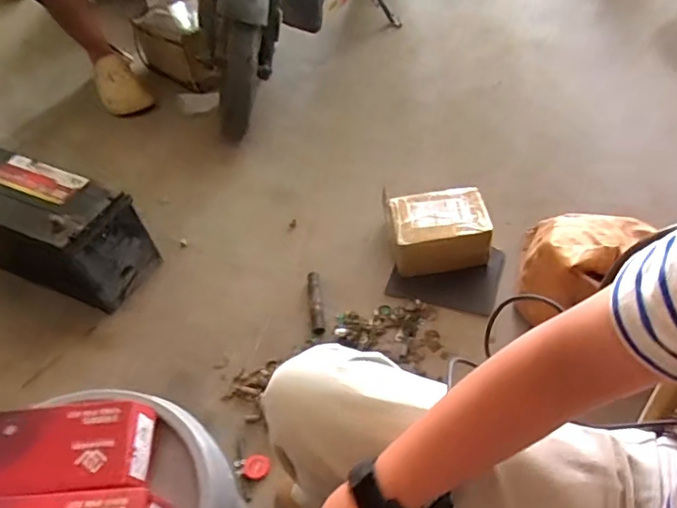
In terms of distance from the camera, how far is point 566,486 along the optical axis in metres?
0.42

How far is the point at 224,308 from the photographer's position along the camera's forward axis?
3.871ft

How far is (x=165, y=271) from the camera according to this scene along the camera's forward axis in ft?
4.10

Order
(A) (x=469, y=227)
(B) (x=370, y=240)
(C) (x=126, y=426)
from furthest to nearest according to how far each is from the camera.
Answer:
1. (B) (x=370, y=240)
2. (A) (x=469, y=227)
3. (C) (x=126, y=426)

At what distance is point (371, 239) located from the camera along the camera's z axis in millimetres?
1206

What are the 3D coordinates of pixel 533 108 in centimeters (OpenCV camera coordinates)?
(55.1, -40.8, 151.3)

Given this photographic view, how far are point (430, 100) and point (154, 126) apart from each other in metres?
0.73

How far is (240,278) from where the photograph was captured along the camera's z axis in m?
1.22

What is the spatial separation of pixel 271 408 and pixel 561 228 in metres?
0.70

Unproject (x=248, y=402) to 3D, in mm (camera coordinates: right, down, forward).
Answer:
(-157, 269, 1017)

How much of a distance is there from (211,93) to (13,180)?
2.026 ft

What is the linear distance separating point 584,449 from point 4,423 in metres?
0.55

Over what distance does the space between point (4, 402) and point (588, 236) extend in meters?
1.12

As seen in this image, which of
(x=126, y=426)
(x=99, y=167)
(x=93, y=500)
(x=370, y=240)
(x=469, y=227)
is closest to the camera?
(x=93, y=500)

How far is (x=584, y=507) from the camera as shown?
1.366 ft

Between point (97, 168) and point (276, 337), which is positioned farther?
point (97, 168)

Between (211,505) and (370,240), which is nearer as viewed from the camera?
(211,505)

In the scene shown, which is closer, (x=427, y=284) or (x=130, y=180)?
(x=427, y=284)

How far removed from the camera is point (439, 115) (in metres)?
1.56

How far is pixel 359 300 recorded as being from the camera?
1133 mm

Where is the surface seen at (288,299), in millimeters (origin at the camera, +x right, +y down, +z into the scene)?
(-97, 95, 1168)

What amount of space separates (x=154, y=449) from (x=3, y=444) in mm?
131

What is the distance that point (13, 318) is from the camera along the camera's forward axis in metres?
1.23
